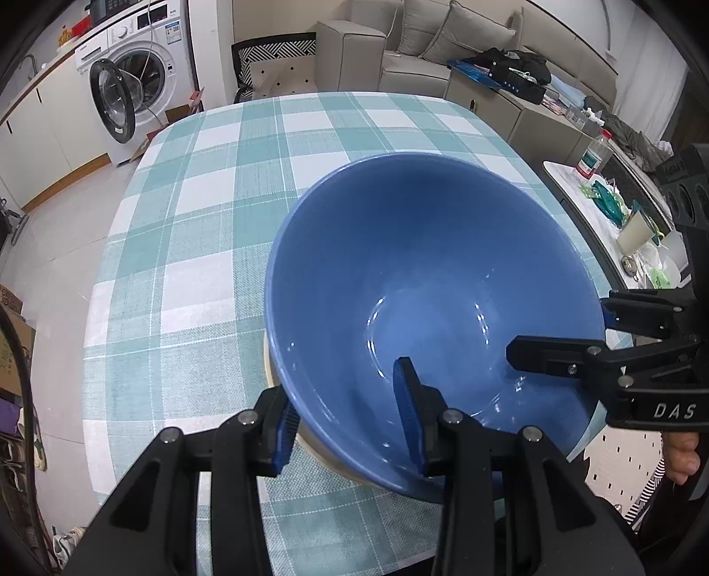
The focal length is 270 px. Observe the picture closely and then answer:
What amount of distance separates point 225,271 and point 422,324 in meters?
0.18

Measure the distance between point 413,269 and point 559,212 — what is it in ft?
1.23

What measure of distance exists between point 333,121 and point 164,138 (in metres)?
0.32

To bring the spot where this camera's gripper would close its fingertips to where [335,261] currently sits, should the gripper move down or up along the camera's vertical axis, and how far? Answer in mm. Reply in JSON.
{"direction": "up", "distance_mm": 51}

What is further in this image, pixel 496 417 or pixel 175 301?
pixel 175 301

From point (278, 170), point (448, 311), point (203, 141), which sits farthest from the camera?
point (203, 141)

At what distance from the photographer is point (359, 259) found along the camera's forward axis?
14.9 cm

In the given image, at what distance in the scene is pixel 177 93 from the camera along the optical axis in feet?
2.68

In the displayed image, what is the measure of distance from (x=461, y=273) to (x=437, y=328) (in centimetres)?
4.0

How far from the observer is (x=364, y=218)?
5.54 inches

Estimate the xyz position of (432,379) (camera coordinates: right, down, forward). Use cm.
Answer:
(4.9, 5.2, 15.6)

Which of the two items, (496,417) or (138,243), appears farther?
(138,243)

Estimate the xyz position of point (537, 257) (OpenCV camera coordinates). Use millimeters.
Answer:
(115, -23, 141)

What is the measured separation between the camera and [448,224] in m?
0.16

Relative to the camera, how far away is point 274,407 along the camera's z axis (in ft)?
0.27

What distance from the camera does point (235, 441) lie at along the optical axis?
0.07 m

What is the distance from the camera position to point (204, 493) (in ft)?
0.46

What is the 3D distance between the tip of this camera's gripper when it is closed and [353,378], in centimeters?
1.1

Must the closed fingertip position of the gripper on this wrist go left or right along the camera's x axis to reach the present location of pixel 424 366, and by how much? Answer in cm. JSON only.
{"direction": "right", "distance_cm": 4.4}

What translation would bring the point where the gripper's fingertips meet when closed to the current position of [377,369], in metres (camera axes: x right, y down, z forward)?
(0.014, 0.008, 0.021)

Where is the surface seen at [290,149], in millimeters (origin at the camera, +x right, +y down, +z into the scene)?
(-87, -201, 333)

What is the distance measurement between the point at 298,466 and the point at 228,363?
9.5 centimetres

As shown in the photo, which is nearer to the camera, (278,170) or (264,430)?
(264,430)

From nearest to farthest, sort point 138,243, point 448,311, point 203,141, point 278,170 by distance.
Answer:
point 448,311, point 138,243, point 278,170, point 203,141

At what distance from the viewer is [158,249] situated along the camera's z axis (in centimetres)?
23.8

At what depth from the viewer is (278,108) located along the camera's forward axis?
402 mm

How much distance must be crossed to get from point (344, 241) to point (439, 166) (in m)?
0.07
